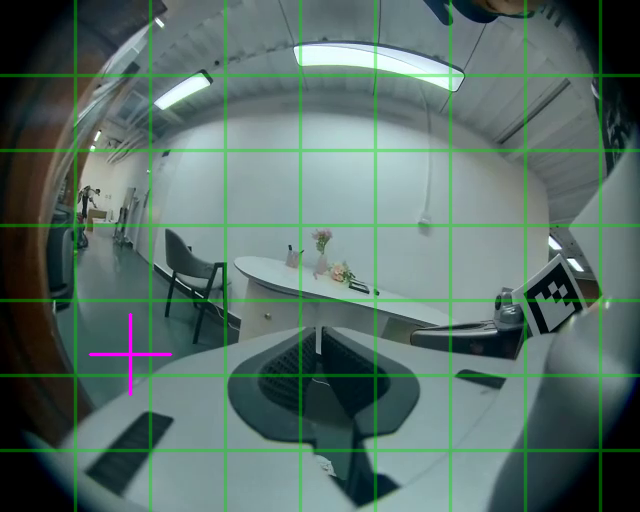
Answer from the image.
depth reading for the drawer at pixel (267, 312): 0.62 m
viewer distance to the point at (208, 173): 1.44 m
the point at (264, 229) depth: 1.26 m
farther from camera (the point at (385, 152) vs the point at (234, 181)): the point at (234, 181)
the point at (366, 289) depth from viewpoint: 0.83 m
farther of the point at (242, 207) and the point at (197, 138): the point at (197, 138)
